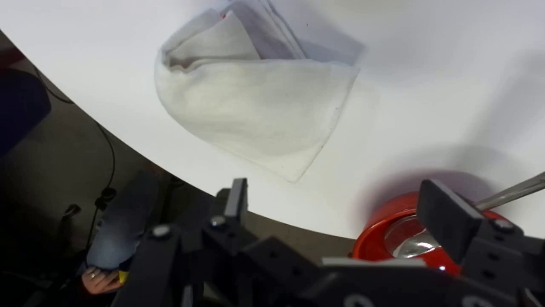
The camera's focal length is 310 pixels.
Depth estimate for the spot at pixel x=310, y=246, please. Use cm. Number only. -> 176.7
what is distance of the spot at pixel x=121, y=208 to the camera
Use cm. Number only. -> 104.6
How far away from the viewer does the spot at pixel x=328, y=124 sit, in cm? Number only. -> 31.5
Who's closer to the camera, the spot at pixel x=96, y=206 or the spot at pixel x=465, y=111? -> spot at pixel x=465, y=111
